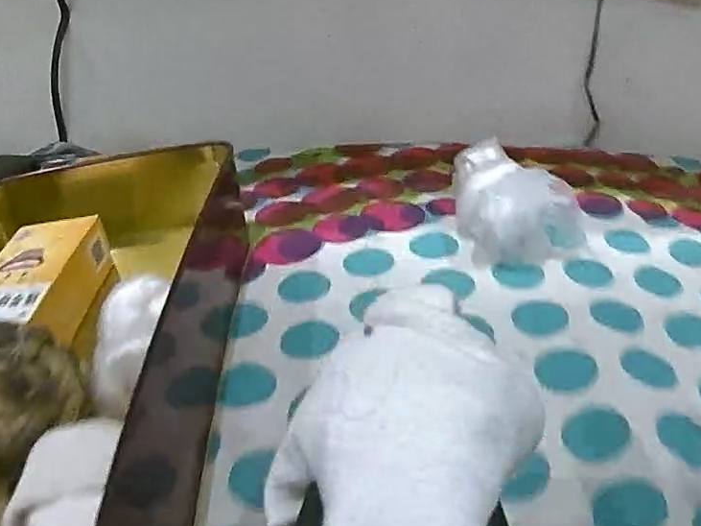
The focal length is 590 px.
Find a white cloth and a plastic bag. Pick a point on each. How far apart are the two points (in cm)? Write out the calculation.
White cloth: pixel (411, 425), depth: about 11.0 cm
Plastic bag: pixel (518, 213), depth: about 25.5 cm
Gap across the image: about 8.9 cm
Depth gap = 25.5 - 11.0 = 14.5 cm
Straight-line distance = sqrt(gap across the image^2 + depth gap^2) = sqrt(8.9^2 + 14.5^2) = 17.0 cm
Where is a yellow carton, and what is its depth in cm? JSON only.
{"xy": [50, 274], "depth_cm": 22.3}
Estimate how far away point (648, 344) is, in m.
0.231
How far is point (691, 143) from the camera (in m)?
0.377
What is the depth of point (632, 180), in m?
0.346
